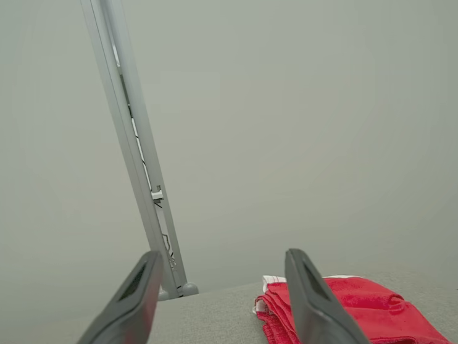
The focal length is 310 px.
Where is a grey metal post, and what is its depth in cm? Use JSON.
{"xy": [103, 10], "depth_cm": 59.6}
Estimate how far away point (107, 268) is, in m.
0.734
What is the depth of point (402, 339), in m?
0.243
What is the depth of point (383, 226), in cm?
75.3
